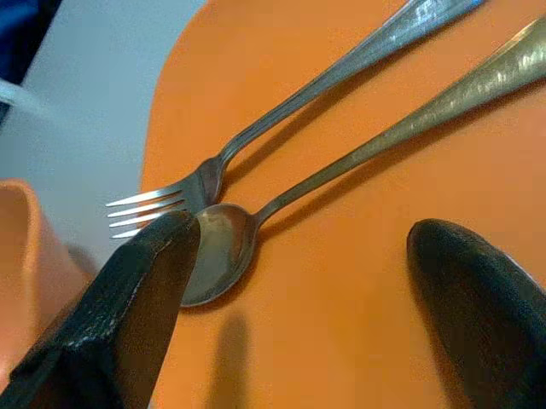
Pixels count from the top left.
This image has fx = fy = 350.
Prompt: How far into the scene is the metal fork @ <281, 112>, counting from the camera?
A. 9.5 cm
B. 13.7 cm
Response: B.

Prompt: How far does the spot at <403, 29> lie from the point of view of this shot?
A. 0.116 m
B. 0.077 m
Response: A.

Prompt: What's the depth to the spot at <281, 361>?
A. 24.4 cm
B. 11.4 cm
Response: B.

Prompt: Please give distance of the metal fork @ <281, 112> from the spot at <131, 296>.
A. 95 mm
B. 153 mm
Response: A.

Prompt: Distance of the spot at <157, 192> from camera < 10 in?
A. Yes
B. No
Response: A.

